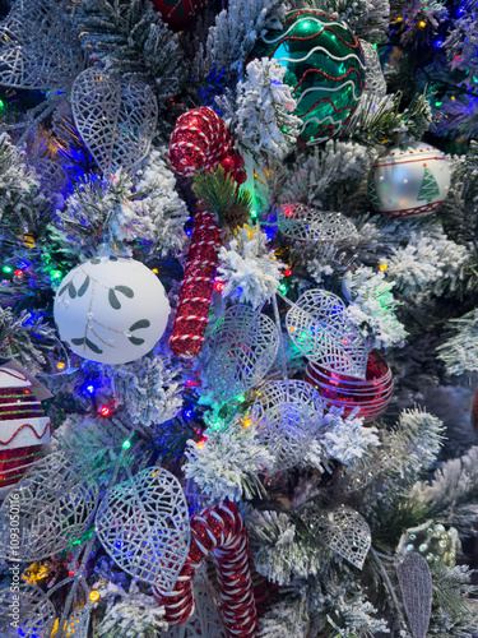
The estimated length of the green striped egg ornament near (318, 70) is 91mm.
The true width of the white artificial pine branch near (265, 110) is 42mm.
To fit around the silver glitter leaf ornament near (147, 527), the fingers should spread 66mm.
